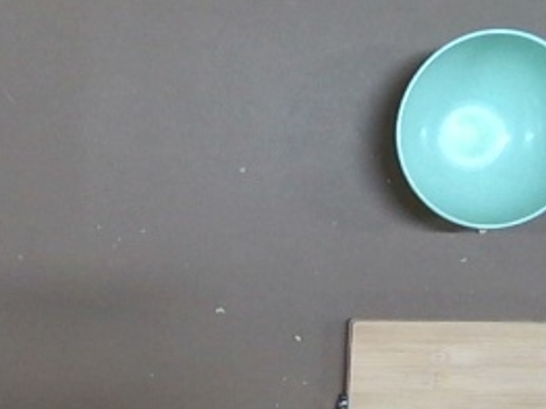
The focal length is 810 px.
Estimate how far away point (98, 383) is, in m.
0.636
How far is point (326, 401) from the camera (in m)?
0.634
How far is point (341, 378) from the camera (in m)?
0.631
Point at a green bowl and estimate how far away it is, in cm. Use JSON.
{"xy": [495, 121], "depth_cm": 58.4}
